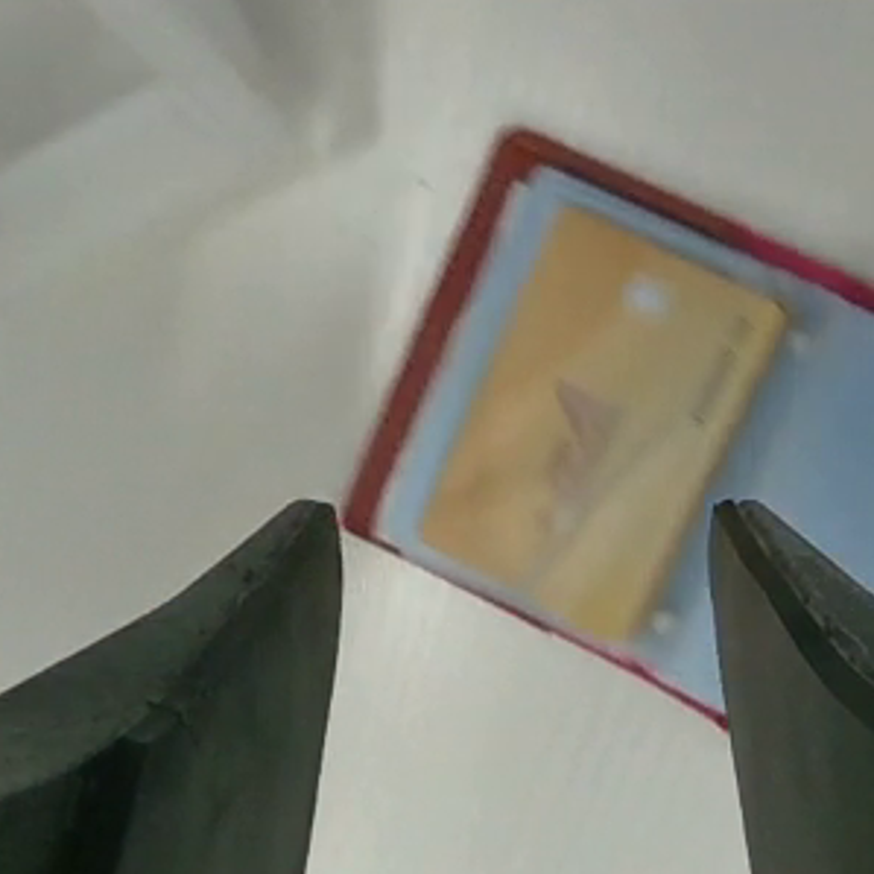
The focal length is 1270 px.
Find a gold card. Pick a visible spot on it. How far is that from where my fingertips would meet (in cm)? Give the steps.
Where the fingertips would meet: at (520, 524), depth ≈ 15.0 cm
Gold card: at (629, 355), depth ≈ 27.9 cm
Ahead = object depth - fingertip depth = 27.9 - 15.0 = 12.9 cm
Right of the fingertips ≈ 2.3 cm
Down from the fingertips ≈ -2.3 cm
Total distance = √(ahead² + right² + down²) = √(12.9² + 2.3² + (-2.3)²) = 13.3 cm
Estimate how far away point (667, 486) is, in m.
0.281
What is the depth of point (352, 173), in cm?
29.7
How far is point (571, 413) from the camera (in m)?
0.284
